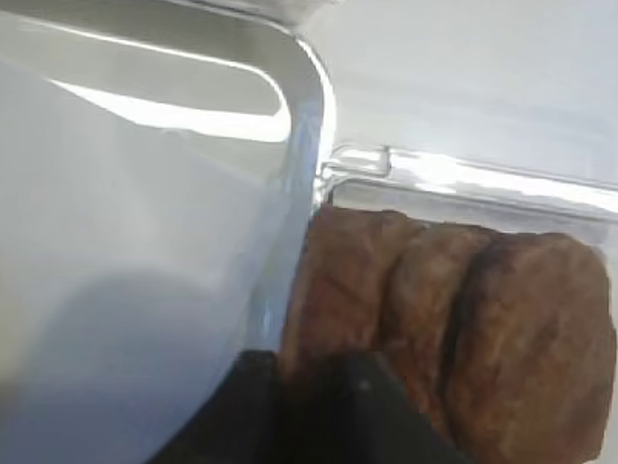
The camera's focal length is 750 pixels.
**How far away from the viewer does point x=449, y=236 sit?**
about 24.4 centimetres

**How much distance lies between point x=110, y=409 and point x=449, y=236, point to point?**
about 13.3 centimetres

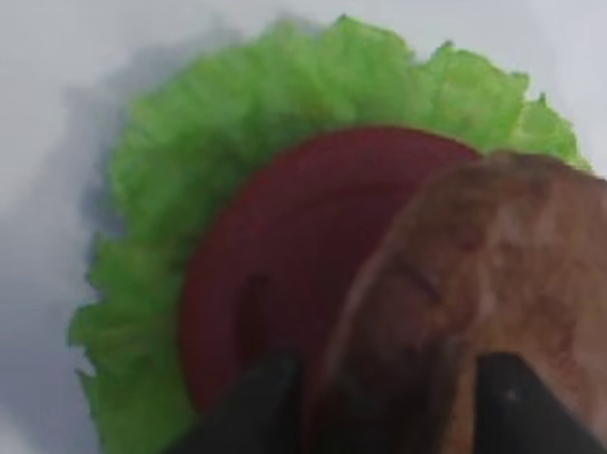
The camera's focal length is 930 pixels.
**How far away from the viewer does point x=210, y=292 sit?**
about 18.0 centimetres

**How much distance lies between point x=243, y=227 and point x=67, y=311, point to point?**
about 4.7 centimetres

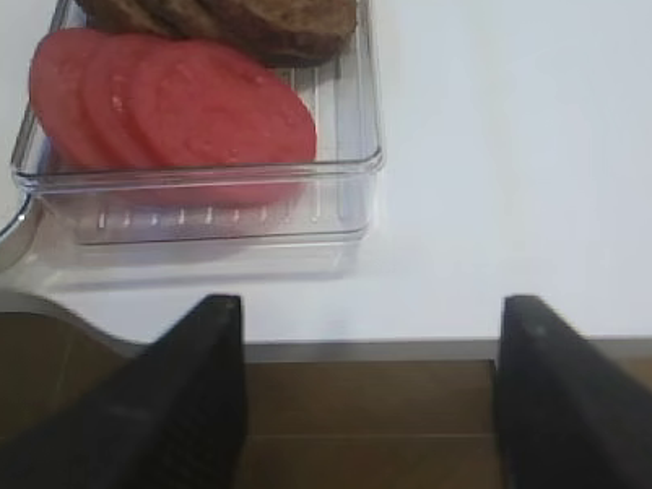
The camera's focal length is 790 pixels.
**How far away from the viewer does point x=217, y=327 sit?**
about 10.5 centimetres

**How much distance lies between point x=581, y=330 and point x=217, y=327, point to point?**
about 22.4 centimetres

